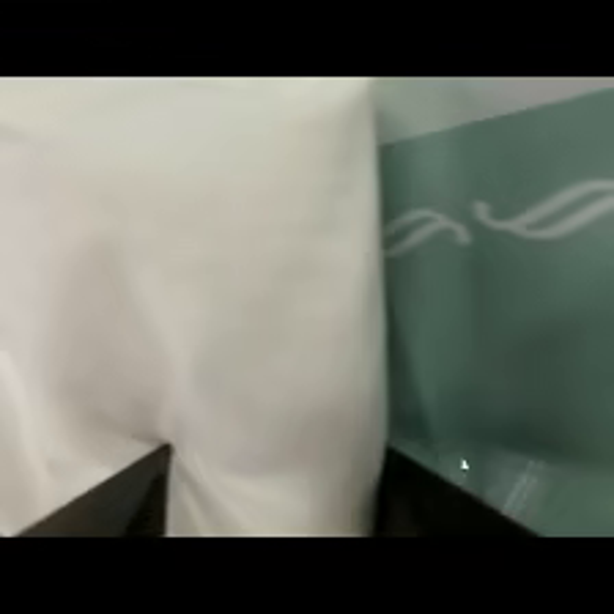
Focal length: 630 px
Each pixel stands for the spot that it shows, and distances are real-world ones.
The distance separating the point at (448, 516) and the point at (111, 489) is roughly 0.081m.
As for the point at (157, 467) and the point at (448, 516), the farther away is the point at (157, 467).
From the lens, the point at (111, 489) is about 0.156m away.
The actual distance between the point at (426, 500) and the point at (157, 467) is close to 0.074m.
The depth of the point at (426, 500) is 0.155m.
